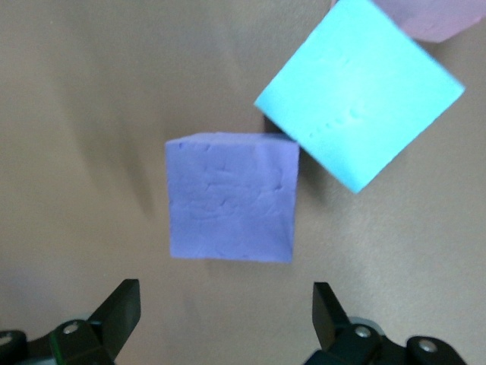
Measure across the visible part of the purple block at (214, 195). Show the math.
Physical span: about 6.1 cm
Opposite edges: (167, 193), (295, 199)
Apparent span = sqrt((295 - 167)^2 + (199 - 193)^2) = 128 px
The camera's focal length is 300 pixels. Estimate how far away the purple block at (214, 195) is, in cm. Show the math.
Depth = focal length * physical span / apparent span = 300 * 6.1 / 128 = 14.3 cm
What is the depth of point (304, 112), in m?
0.125
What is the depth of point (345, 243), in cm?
19.7
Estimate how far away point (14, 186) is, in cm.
22.4
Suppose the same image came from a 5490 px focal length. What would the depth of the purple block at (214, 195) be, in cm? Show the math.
Depth = focal length * physical span / apparent span = 5490 * 6.1 / 128 = 261.6 cm
